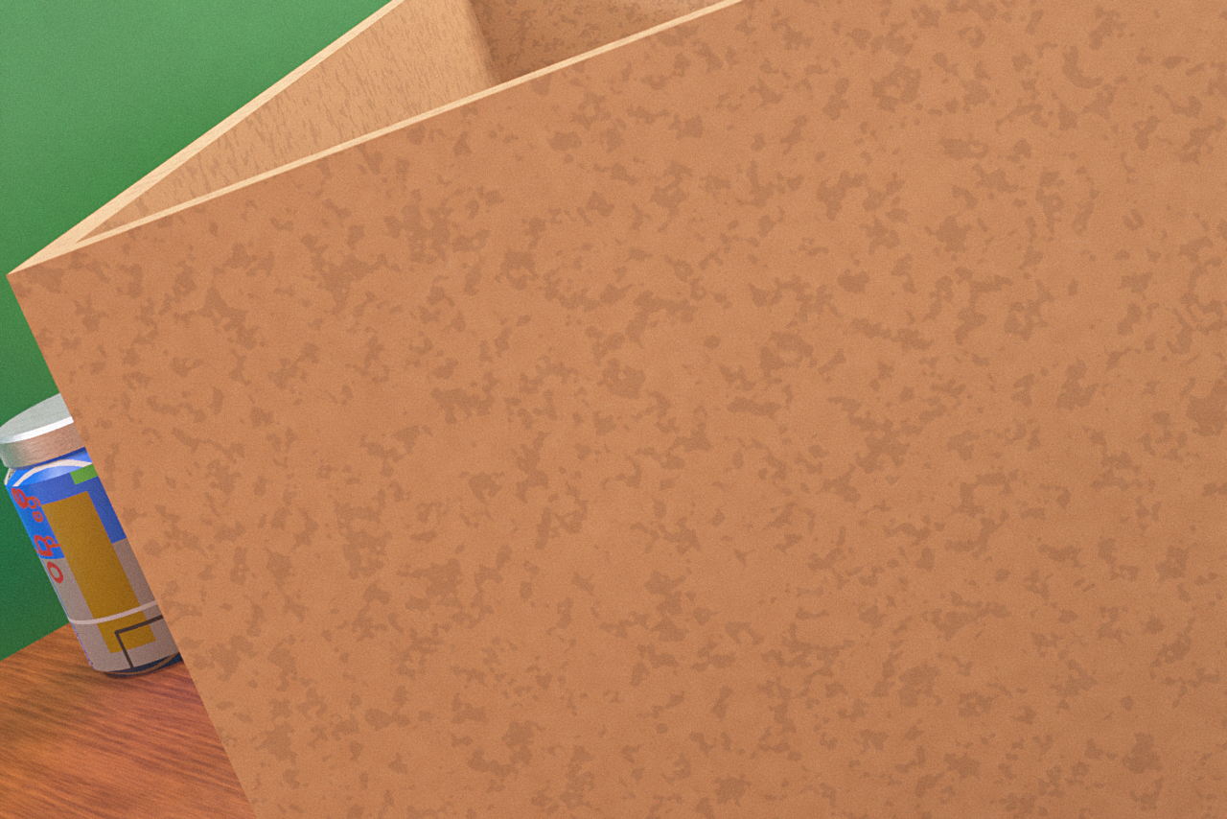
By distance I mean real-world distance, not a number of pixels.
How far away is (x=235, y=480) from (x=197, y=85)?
2.267ft

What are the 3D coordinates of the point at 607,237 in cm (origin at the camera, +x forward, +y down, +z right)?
(39.5, -3.1, -0.1)

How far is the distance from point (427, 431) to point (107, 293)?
64 mm

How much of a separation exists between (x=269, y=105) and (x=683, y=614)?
231mm

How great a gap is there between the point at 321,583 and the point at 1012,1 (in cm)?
16.8

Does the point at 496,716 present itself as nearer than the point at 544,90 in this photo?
No

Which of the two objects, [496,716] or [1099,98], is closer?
[1099,98]

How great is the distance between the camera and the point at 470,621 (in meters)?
0.42

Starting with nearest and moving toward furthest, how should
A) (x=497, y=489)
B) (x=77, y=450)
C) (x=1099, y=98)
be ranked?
1. (x=1099, y=98)
2. (x=497, y=489)
3. (x=77, y=450)

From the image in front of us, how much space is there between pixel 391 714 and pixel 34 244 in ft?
2.14

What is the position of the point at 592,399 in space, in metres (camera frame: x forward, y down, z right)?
(0.404, -0.002, -0.004)

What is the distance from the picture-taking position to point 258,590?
1.375 feet

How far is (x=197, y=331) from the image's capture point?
405 mm

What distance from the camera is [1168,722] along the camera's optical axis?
41.7cm

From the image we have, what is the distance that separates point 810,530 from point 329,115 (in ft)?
0.94

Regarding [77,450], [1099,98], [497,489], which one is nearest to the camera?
[1099,98]

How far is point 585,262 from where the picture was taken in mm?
397

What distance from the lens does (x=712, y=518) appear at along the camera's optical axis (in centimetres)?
41.0

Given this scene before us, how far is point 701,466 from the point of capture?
407 millimetres

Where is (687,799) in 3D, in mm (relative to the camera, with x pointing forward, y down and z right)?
(427, 76, 15)

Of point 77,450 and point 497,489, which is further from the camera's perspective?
point 77,450

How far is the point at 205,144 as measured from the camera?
521mm

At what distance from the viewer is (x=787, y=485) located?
0.41m
